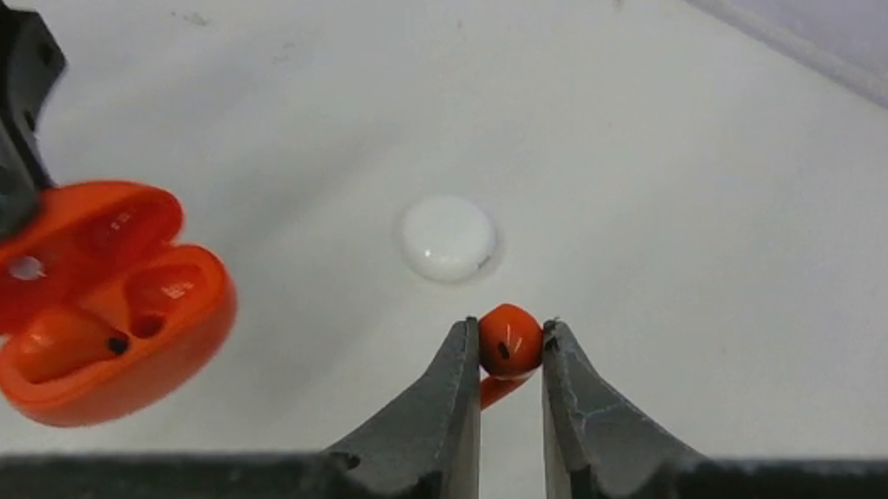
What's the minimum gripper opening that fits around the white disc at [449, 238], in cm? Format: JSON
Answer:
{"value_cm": 4.9}
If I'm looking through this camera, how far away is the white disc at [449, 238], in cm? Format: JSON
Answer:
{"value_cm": 33.8}
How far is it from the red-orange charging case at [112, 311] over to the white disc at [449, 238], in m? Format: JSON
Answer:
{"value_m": 0.204}
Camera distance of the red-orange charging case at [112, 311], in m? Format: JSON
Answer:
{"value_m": 0.141}
